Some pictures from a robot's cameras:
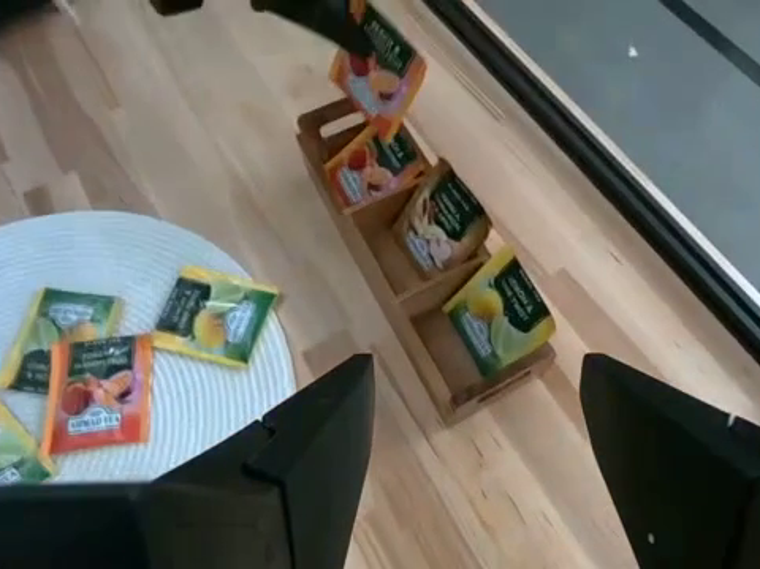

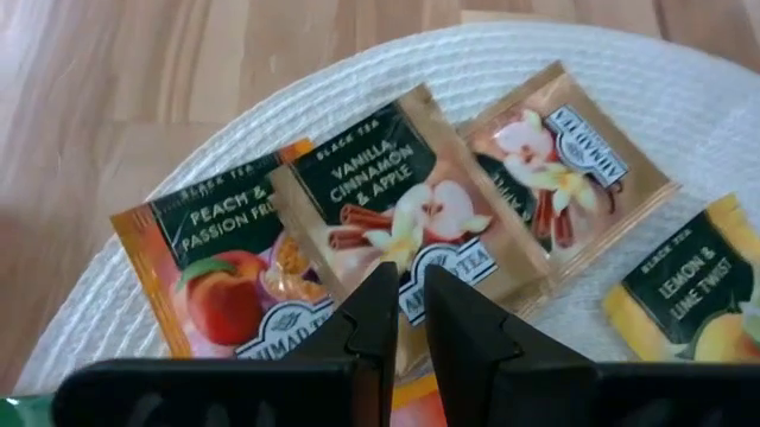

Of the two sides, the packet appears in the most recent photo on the right.
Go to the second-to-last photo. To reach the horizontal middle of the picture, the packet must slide right.
